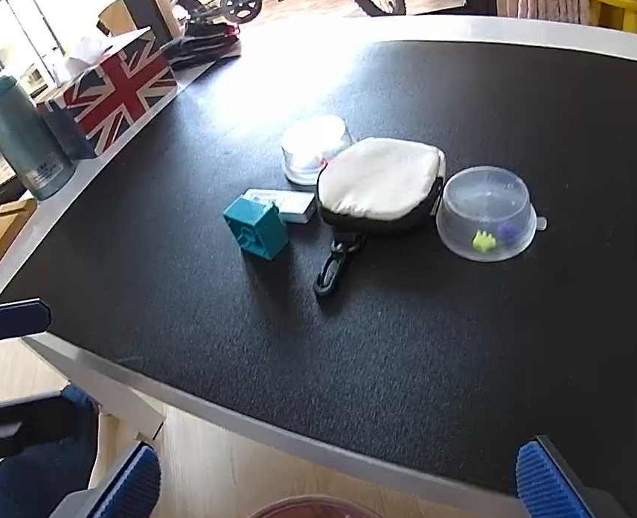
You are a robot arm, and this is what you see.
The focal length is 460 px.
Out of the spot at (455, 405) and the spot at (507, 192), closest to the camera is the spot at (455, 405).
Measured point to point, the spot at (301, 362) and the spot at (604, 335) are 156 millimeters apart.
The camera depth at the spot at (443, 1) is 1785 millimeters.
